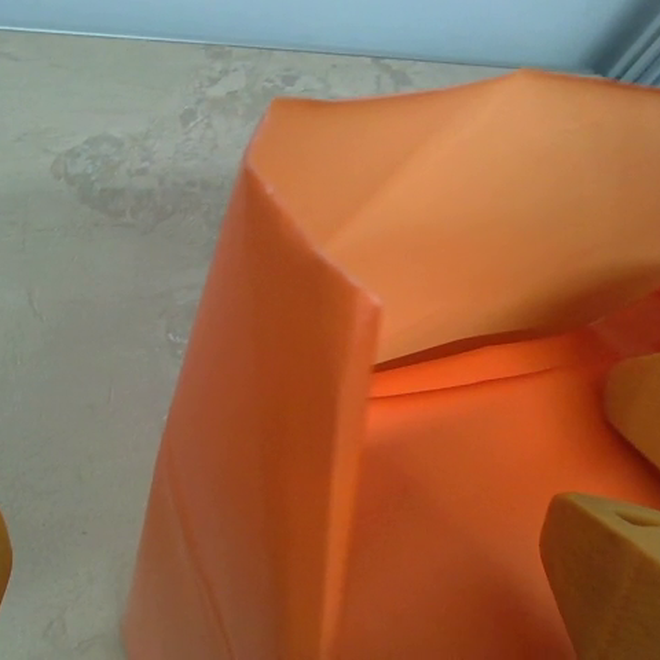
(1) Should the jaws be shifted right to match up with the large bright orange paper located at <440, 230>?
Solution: yep
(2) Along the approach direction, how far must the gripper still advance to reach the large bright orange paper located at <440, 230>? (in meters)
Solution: about 0.030 m
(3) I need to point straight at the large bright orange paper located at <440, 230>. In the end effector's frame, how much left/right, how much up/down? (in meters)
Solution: 0.032 m to the right, then 0.044 m up
